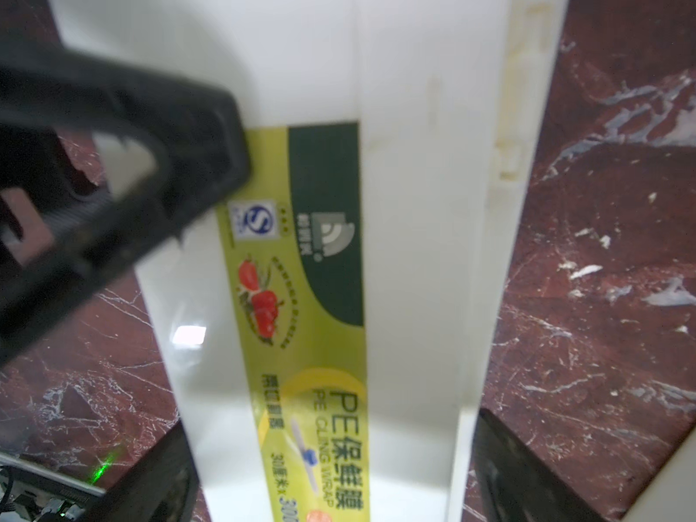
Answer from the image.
- Is the camera closer to the closed dispenser @ (x=413, y=271) than to the spot at (x=130, y=371)?
- yes
- What is the distance between the camera and the spot at (x=574, y=250)? Tell me briefly.
- It's about 13.6 centimeters away.
- How far into the scene is the spot at (x=257, y=447), counting from the camera? Tell me briefly.
- 8.0 centimeters.
- What's the depth of the spot at (x=603, y=441) in this frame? Tell me briefly.
- I'd say 17.1 centimeters.
